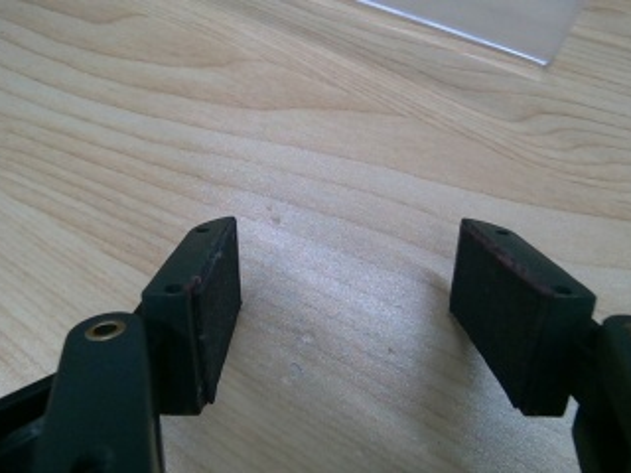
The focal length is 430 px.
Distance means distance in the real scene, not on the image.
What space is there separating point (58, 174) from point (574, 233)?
0.505 ft

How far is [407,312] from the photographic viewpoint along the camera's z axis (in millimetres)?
110

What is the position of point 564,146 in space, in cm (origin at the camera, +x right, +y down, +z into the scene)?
(7.9, -2.8, 13.5)

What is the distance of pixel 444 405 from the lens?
99 mm

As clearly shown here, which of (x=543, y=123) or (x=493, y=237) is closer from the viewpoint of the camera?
(x=493, y=237)

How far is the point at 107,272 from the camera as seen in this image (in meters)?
0.115

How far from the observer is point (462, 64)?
0.501 ft

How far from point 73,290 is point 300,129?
81 millimetres

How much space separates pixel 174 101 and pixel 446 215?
0.319 feet

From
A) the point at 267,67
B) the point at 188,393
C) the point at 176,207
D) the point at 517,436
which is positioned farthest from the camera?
the point at 267,67

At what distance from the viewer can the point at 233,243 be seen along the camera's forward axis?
0.299 feet

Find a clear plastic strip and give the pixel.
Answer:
(490,22)

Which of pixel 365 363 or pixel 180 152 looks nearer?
pixel 365 363

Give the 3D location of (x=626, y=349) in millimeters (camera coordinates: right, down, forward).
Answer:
(44, 16, 60)

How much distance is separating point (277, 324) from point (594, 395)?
0.223 feet

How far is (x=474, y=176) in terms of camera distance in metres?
0.130

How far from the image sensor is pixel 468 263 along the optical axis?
90 millimetres

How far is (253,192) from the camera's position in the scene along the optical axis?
0.419ft
